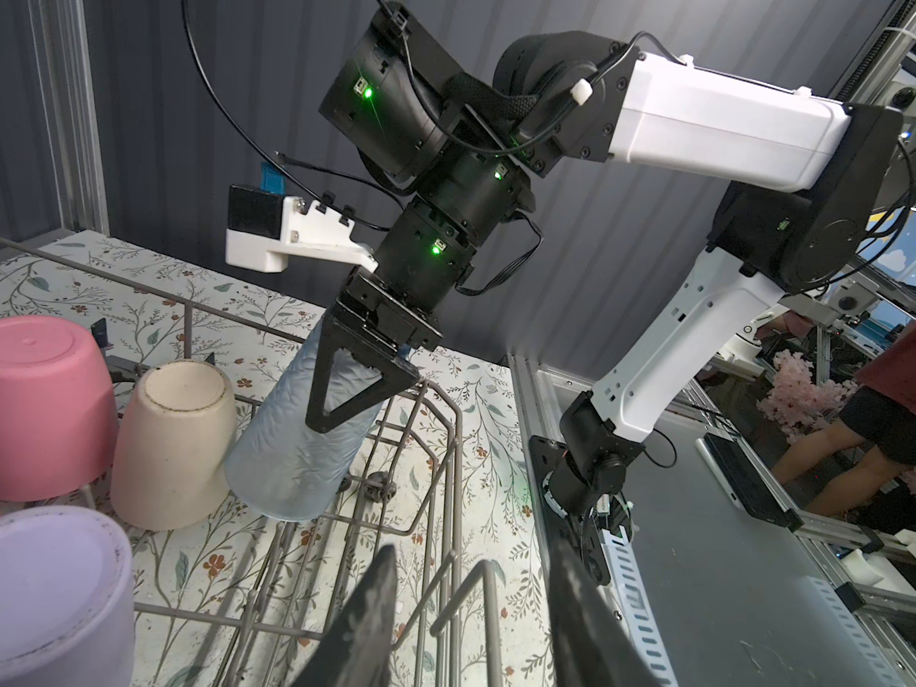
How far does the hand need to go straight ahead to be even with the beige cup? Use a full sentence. The remaining forward travel before the fingers are even with the beige cup is 5.9 in.
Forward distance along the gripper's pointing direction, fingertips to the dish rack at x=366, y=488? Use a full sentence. The fingertips would come level with the dish rack after a forward move of 9.5 in.
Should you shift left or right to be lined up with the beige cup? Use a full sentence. In this image, the beige cup sits on the gripper's left.
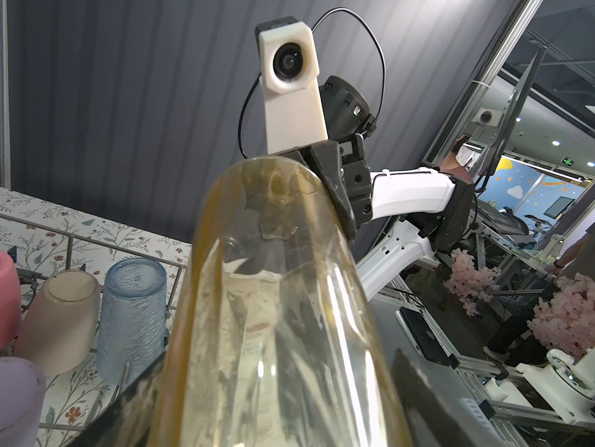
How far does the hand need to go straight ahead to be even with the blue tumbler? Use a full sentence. The remaining forward travel before the fingers are even with the blue tumbler is 6.3 in.
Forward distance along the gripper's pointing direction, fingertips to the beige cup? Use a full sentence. The fingertips would come level with the beige cup after a forward move of 5.9 in.
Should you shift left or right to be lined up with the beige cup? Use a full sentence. In this image, the beige cup sits on the gripper's left.
